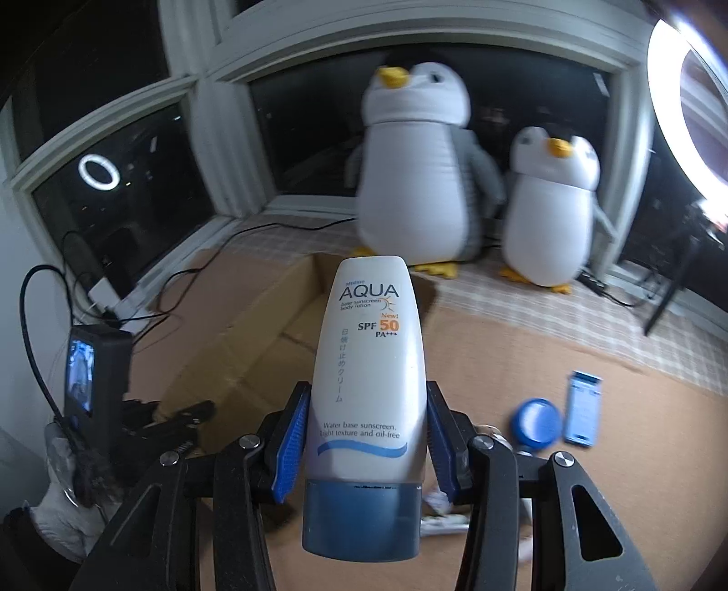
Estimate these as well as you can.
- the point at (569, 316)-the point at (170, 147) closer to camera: the point at (569, 316)
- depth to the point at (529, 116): 0.263 metres
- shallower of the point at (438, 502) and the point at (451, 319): the point at (438, 502)
